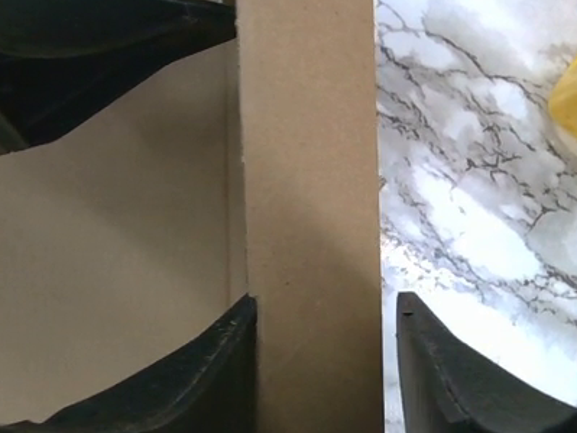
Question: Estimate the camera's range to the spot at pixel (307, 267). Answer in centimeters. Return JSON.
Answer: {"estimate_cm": 12.0}

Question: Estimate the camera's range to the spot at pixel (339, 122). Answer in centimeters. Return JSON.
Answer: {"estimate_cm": 11.9}

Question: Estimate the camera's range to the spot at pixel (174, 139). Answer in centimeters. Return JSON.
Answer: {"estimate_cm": 25.3}

